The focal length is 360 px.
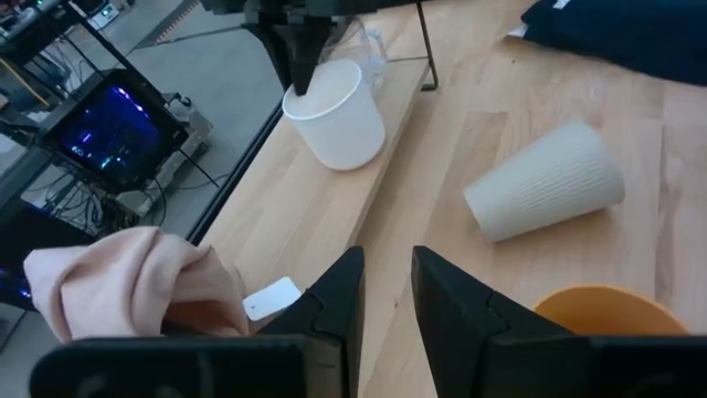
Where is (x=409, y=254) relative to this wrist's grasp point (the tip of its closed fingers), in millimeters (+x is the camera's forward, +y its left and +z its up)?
(253, -44, -34)

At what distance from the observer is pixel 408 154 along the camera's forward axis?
17.50 inches

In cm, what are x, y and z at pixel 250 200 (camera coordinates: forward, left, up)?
(43.9, 13.0, 0.2)

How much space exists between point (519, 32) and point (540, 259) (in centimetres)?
32.3

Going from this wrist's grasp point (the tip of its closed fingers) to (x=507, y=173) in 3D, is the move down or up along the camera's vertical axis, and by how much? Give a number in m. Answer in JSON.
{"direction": "up", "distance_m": 0.044}

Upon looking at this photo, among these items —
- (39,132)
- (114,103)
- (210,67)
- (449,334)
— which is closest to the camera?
(449,334)

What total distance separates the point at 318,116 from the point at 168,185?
2228 millimetres

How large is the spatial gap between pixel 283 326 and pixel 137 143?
236.6 centimetres

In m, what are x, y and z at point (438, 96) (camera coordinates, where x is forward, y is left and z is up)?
(0.487, -0.111, 0.144)

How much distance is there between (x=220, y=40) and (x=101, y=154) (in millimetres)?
2078

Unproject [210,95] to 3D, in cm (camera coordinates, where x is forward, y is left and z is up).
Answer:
(282.3, 115.5, 84.6)

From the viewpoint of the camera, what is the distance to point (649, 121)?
0.345 m

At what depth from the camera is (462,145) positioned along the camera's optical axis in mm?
419

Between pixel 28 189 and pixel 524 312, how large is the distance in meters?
2.698

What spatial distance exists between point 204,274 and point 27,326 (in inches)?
99.95

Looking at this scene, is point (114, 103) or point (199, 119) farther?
point (199, 119)

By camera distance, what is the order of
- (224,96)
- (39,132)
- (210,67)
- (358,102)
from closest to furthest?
(358,102), (39,132), (224,96), (210,67)

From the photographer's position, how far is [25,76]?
2.108 m

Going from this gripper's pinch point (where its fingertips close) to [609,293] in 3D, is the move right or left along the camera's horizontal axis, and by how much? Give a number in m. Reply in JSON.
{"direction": "right", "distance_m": 0.126}

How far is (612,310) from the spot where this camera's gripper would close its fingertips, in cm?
16.3

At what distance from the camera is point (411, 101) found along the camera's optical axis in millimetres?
435

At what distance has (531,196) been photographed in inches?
11.30

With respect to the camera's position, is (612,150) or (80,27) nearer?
(612,150)

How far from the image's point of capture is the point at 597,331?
0.210m

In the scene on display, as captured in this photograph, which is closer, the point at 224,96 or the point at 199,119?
the point at 199,119

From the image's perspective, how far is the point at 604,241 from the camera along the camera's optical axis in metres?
0.297

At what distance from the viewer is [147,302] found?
0.602ft
